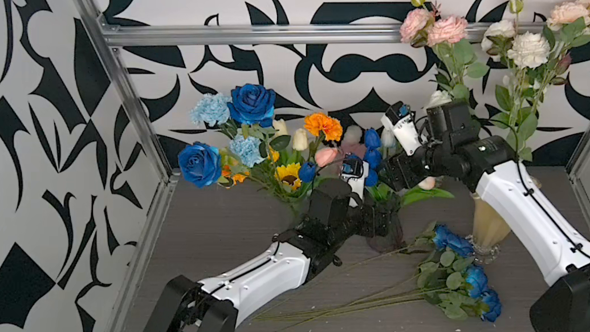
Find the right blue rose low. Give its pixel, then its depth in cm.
(475, 304), 93.2 cm
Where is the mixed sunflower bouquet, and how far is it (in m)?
(239, 134), 0.668 m
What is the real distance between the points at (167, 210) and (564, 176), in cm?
112.0
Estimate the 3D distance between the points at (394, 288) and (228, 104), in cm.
54.4
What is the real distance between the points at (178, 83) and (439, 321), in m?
0.836
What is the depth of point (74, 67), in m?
0.874
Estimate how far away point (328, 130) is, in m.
0.834
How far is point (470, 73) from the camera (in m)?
0.819
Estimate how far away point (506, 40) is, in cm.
87.1
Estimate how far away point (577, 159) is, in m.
1.234
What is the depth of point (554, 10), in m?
0.804
